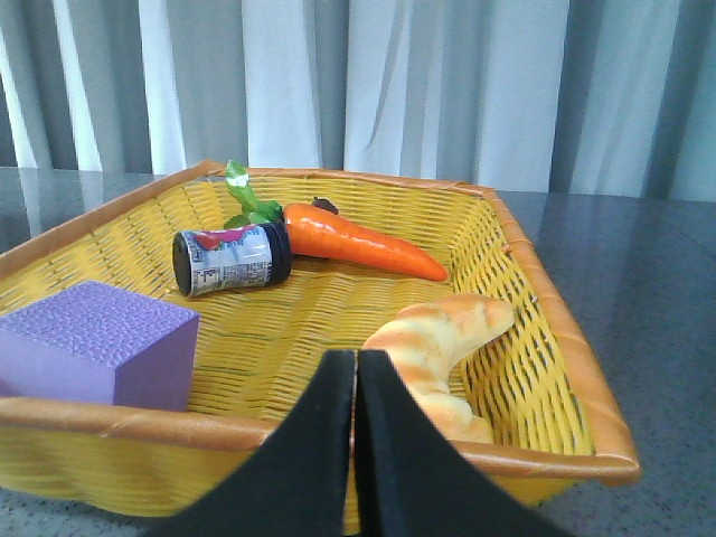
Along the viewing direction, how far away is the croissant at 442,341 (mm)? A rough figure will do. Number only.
272
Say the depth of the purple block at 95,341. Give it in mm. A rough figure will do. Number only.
225
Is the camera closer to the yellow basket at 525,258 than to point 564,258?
Yes.
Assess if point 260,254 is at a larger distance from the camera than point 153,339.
Yes.
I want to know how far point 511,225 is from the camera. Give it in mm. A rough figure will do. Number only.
399
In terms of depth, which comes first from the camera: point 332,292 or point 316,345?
point 316,345
